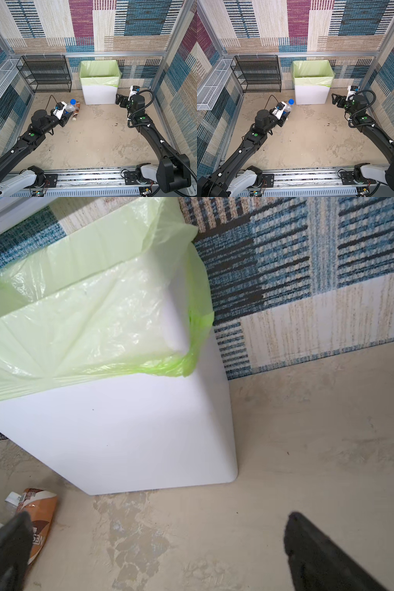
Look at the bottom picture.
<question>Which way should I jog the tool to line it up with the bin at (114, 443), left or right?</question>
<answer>left</answer>
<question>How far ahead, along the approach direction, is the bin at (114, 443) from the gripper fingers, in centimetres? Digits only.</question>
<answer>19.6</answer>
